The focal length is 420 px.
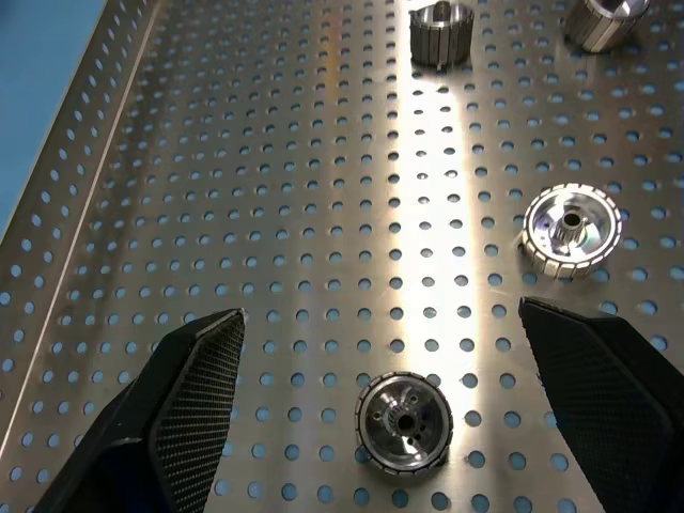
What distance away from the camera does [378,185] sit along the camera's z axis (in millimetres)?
260

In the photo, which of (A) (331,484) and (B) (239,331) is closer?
(B) (239,331)

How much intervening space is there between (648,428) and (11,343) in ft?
1.011

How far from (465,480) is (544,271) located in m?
0.108

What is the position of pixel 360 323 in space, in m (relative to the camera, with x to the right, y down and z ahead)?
(0.009, 0.035, 0.224)

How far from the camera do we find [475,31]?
0.296m

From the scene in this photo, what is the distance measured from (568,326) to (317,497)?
155 millimetres

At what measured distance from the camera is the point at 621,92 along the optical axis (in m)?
0.254

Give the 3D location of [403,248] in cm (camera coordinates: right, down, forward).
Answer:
(3.4, -0.5, 23.8)

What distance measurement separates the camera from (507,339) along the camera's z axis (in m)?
0.208

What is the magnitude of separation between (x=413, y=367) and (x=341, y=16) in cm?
28.0

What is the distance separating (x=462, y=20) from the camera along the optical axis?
27.0cm

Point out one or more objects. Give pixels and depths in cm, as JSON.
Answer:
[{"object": "small shiny ribbed metal roller", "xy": [404, 422], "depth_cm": 19.0}]

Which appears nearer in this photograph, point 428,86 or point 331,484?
point 331,484

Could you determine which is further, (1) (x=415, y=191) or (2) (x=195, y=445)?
(1) (x=415, y=191)

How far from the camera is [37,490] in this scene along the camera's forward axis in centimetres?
21.7

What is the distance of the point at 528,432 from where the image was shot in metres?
0.188

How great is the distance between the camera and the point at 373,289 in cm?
23.1
